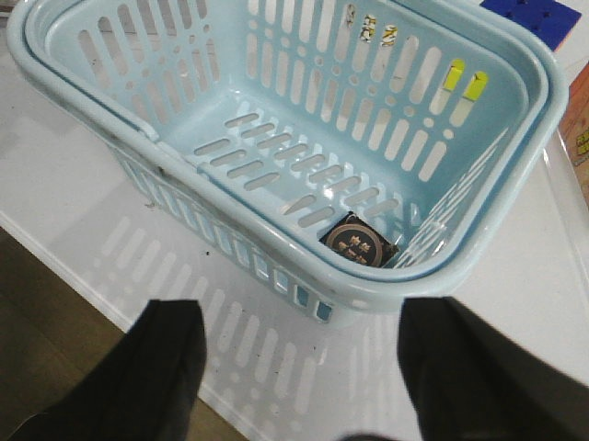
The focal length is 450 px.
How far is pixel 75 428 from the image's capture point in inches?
2.87

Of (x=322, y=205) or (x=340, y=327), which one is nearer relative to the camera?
(x=340, y=327)

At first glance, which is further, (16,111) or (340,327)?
(16,111)

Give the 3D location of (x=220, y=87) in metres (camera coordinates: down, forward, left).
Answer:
(-0.131, 0.485, 0.076)

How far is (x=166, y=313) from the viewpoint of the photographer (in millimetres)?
107

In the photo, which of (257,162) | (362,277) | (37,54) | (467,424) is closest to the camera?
(467,424)

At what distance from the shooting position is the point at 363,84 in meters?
0.399

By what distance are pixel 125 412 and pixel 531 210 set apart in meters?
0.466

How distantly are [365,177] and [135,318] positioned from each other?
251mm

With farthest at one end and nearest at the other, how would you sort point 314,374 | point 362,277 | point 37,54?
point 314,374 → point 37,54 → point 362,277

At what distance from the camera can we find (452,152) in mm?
383

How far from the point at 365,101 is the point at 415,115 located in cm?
4.8

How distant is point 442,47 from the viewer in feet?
1.084

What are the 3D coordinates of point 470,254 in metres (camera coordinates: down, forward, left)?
(0.022, 0.219, -0.086)

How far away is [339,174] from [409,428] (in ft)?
0.769

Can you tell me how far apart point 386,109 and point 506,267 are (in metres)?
0.185

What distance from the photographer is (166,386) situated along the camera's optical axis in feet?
0.272

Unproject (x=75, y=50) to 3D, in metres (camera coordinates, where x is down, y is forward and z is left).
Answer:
(-0.109, 0.312, 0.147)

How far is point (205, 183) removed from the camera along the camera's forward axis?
0.759ft

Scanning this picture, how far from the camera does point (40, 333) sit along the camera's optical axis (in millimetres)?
985

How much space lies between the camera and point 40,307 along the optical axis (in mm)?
1002

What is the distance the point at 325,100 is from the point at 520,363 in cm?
38.4

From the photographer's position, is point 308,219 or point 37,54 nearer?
point 37,54
